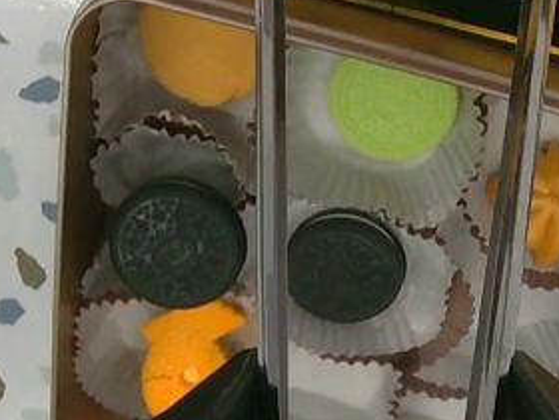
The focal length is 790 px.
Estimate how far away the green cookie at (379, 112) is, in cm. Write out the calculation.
True size ≈ 4.1 cm
Opposite edges: (328, 98), (447, 131)
Apparent size = sqrt((447 - 328)^2 + (131 - 98)^2) = 123 px
Depth = focal length * true size / apparent size = 790 * 4.1 / 123 = 26.3 cm
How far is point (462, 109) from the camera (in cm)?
26.0
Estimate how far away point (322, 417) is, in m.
0.326
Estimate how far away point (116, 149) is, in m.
0.259
